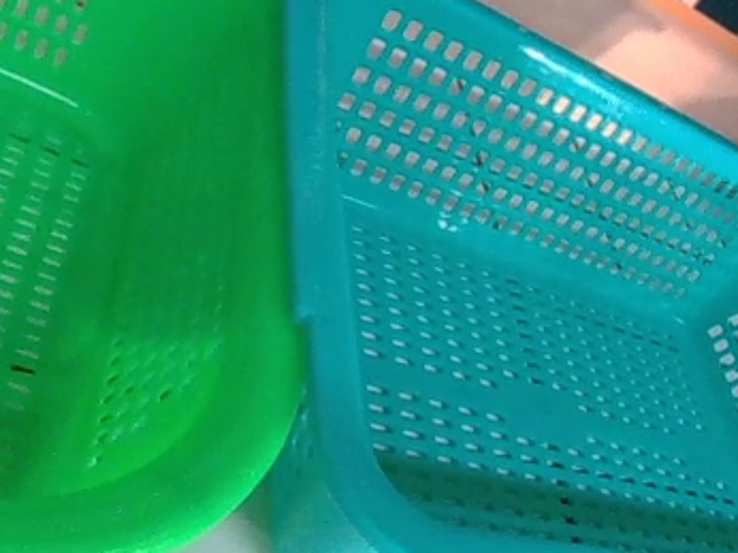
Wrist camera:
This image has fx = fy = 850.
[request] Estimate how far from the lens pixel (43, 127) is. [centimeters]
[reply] About 34 cm.
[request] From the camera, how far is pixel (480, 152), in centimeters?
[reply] Roughly 41 cm.
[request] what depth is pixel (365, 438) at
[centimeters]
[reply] Maybe 19 cm.
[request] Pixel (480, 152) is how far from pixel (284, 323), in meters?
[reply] Somewhere around 0.23 m.
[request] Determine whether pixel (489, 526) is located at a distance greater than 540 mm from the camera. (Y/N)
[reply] N
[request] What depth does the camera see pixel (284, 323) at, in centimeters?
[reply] Around 21 cm.
